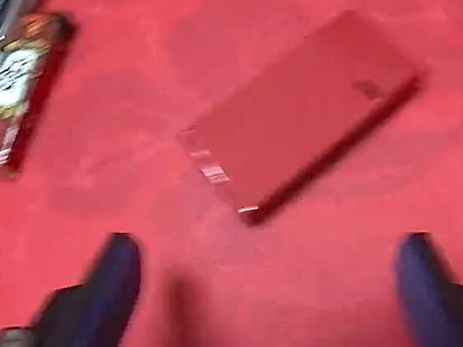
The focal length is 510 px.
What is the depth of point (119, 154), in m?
0.17
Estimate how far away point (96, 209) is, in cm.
15.8
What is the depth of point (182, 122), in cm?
16.6
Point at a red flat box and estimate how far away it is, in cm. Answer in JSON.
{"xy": [305, 108], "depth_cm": 15.7}
